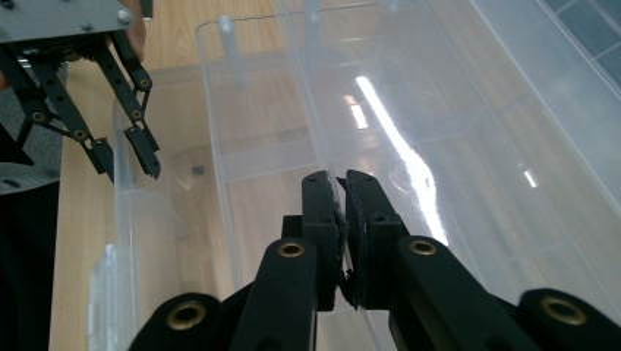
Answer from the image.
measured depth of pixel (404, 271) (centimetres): 6.6
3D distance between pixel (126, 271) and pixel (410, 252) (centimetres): 17.9
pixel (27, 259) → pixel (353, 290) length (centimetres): 36.8
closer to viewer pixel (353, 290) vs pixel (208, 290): pixel (353, 290)
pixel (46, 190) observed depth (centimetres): 38.2
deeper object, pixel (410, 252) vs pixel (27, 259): pixel (27, 259)
